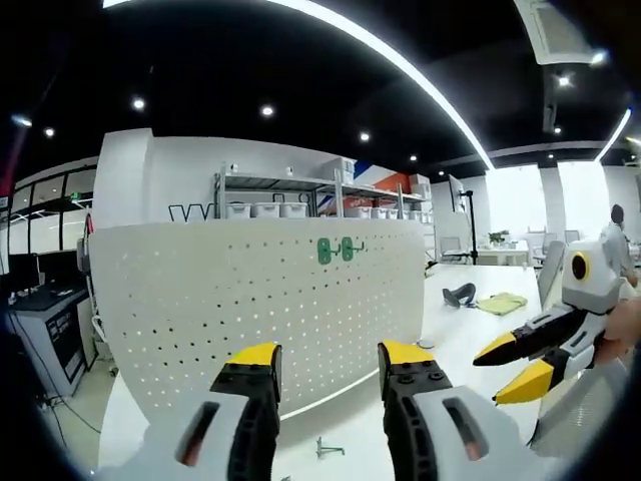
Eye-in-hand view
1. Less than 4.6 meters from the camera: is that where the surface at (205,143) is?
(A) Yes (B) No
(A) Yes
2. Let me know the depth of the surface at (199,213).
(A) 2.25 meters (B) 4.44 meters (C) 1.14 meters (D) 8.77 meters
(A) 2.25 meters
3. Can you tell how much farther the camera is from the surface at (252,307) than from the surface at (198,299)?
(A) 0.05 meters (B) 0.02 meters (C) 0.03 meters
(A) 0.05 meters
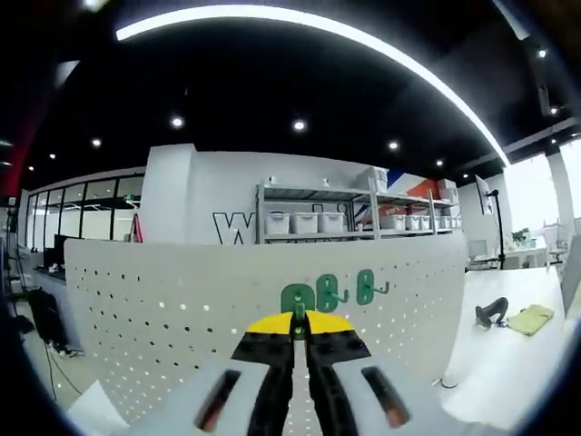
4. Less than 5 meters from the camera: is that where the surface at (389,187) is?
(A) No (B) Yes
(B) Yes
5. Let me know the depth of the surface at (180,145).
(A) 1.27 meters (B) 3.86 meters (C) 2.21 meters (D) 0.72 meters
(C) 2.21 meters
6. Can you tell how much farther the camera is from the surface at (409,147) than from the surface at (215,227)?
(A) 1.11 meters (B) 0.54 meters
(B) 0.54 meters
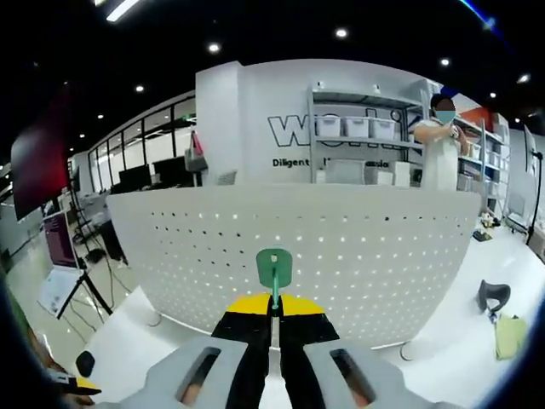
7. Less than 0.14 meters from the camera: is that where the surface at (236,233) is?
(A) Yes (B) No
(B) No
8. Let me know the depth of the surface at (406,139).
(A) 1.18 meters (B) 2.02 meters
(B) 2.02 meters
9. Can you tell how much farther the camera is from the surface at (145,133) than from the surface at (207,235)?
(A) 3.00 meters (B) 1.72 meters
(A) 3.00 meters
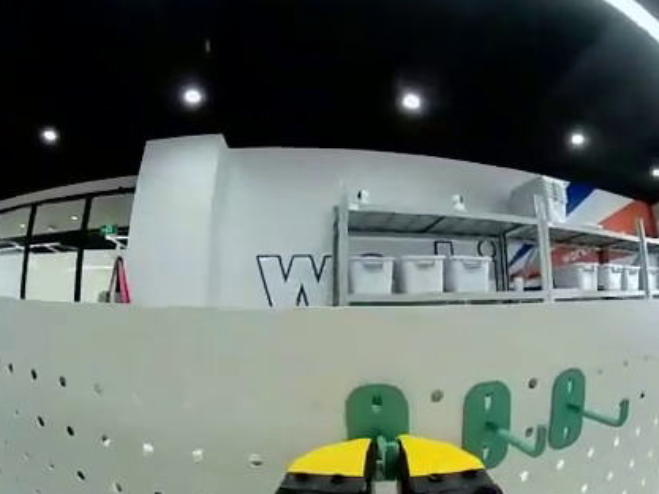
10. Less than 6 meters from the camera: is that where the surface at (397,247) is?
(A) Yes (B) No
(A) Yes
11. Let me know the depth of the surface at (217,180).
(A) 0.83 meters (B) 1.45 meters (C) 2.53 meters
(C) 2.53 meters
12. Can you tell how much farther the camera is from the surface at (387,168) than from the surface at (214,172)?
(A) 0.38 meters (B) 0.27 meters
(A) 0.38 meters
